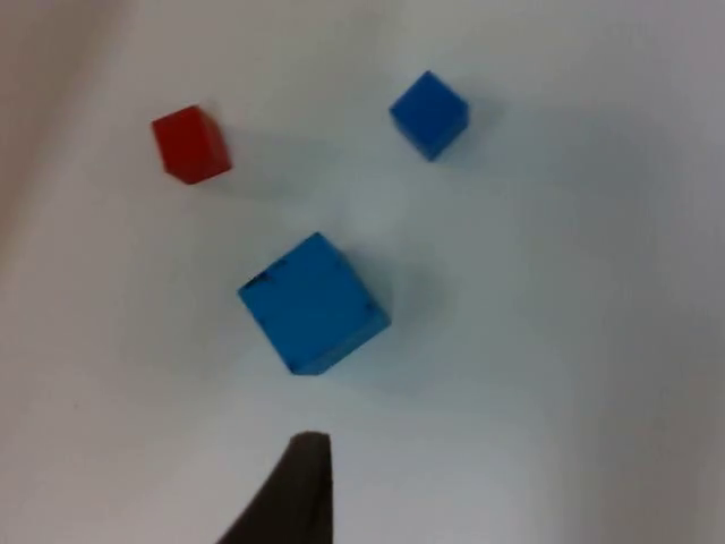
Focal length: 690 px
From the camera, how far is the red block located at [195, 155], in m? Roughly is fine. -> Roughly 0.36 metres.
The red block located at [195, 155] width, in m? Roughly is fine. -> Close to 0.04 metres.
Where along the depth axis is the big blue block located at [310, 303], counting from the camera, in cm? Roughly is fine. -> Its depth is about 32 centimetres.
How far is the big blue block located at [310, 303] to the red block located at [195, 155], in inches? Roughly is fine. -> They're about 4 inches apart.
